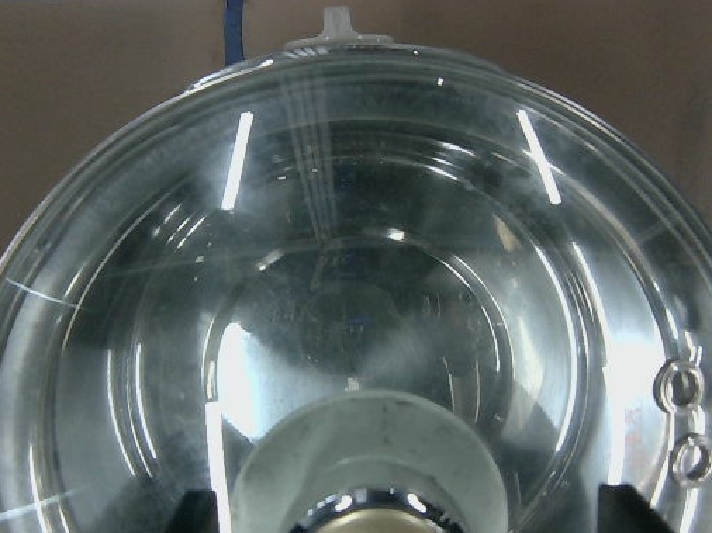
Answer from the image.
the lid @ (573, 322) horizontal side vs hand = right
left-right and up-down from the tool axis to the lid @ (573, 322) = right 0.065 meters / up 0.030 meters
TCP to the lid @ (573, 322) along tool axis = 0.077 meters
